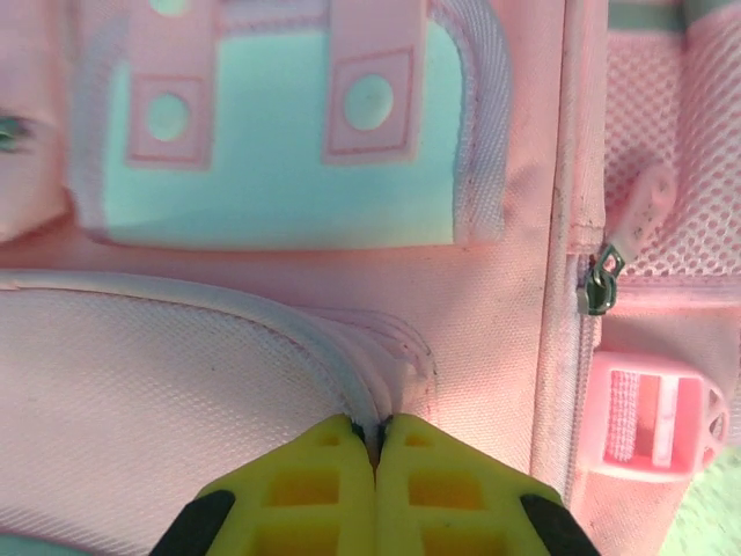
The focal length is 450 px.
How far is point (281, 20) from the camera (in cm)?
11.1
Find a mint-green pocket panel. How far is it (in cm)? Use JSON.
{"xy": [279, 162], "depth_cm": 11.1}
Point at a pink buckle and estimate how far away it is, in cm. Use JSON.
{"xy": [658, 417], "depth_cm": 11.9}
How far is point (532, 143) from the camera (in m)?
0.105
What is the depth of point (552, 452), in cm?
11.7
